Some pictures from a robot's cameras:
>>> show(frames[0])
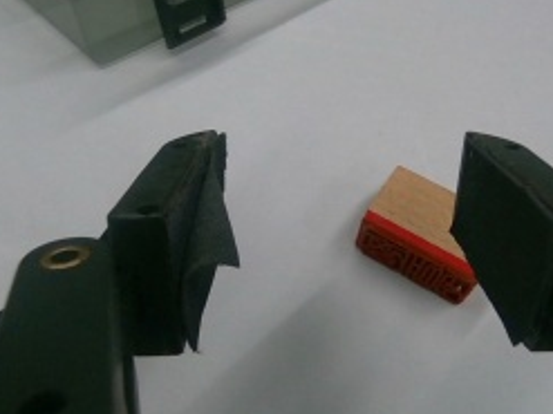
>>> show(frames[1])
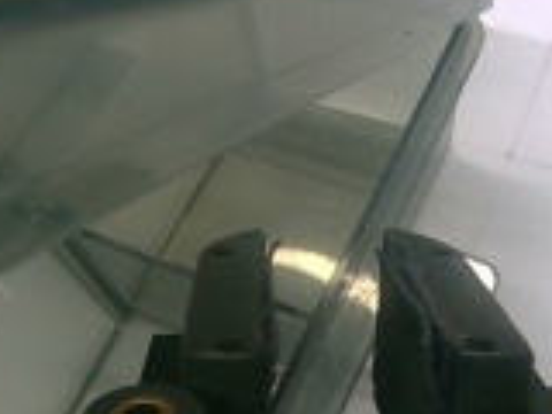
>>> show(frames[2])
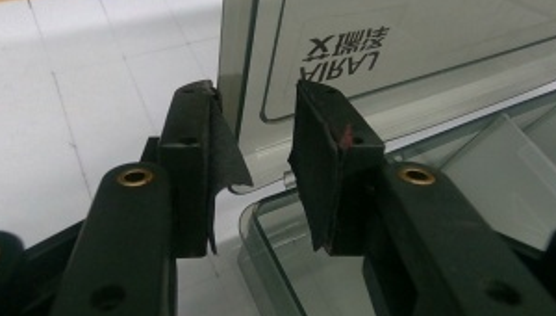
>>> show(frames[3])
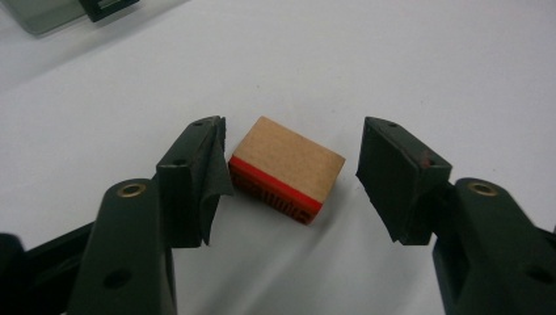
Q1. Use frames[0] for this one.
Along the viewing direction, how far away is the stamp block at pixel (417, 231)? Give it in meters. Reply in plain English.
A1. It's 0.129m away.

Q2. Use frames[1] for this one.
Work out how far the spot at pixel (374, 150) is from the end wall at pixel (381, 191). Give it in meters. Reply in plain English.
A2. I get 0.070m.

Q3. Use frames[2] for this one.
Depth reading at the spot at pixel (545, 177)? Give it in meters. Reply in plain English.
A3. It's about 0.140m away.

